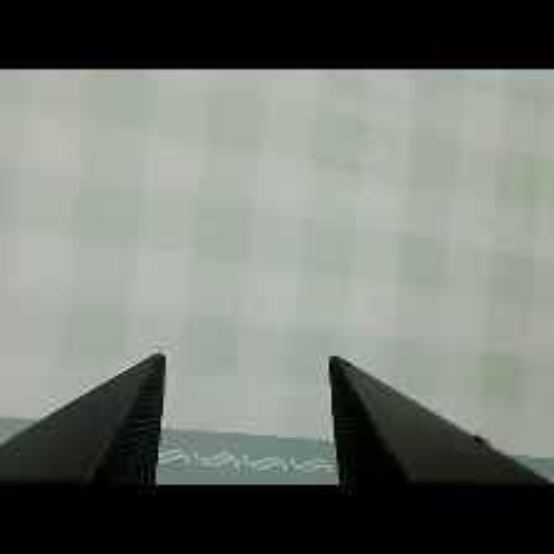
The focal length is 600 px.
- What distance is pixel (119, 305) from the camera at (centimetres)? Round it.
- Pixel (119, 305) sits about 39 centimetres away.
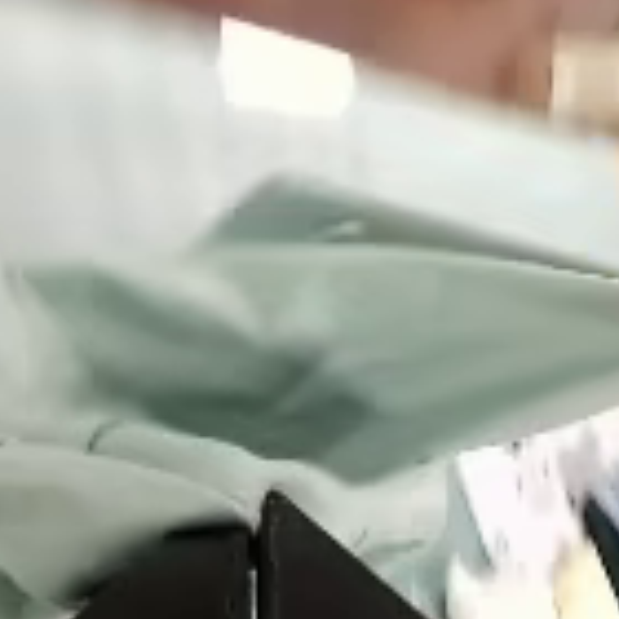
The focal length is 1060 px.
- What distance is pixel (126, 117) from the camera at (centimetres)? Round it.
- Pixel (126, 117) sits about 69 centimetres away.
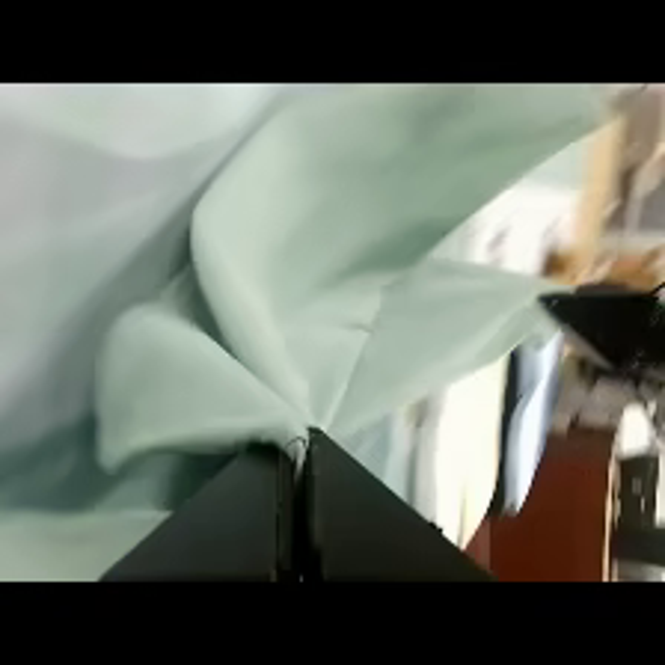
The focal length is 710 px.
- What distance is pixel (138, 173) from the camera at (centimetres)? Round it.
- Pixel (138, 173) sits about 32 centimetres away.
